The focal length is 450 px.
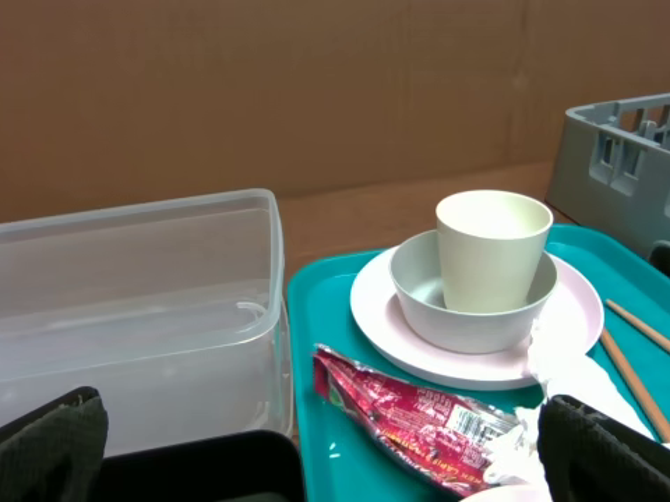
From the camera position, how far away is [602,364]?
31.0 cm

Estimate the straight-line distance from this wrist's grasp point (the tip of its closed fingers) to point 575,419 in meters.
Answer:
0.049

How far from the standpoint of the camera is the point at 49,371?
221 mm

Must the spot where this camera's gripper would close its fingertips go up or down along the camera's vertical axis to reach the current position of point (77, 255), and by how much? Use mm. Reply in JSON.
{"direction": "up", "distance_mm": 30}

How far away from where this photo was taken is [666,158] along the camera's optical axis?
0.374 meters

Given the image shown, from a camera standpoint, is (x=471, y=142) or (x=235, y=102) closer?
(x=235, y=102)

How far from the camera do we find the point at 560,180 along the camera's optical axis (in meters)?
0.509

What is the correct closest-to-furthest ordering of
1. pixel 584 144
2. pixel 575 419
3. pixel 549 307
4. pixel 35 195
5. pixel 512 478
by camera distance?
pixel 575 419 < pixel 512 478 < pixel 549 307 < pixel 584 144 < pixel 35 195

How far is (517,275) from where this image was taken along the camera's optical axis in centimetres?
30.9

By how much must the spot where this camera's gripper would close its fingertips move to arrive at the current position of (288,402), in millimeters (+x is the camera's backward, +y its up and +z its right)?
(-207, -67, -28)

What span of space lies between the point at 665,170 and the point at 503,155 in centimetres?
26.5

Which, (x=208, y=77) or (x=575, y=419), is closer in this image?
(x=575, y=419)

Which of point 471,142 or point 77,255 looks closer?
point 77,255

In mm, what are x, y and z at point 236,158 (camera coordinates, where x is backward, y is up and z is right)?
(-586, 120, -128)

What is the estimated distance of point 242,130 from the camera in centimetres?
56.9

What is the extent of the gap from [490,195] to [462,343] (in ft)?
0.364

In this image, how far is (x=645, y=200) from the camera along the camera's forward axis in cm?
39.9

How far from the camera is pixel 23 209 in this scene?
58.3 centimetres

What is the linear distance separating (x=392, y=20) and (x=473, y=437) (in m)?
0.464

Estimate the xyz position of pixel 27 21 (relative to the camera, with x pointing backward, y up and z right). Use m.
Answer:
(-0.480, 0.249, -0.334)

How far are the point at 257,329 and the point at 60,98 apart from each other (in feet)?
1.531

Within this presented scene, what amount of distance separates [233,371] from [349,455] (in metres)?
0.091

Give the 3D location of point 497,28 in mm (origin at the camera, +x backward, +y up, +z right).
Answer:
(-548, 268, 196)

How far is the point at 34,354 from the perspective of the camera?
371 millimetres

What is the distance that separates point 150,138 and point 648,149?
1.739 feet

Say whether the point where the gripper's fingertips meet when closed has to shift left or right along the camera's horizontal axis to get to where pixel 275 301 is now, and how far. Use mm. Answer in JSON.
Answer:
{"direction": "left", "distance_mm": 28}

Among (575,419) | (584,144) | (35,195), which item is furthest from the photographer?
(35,195)
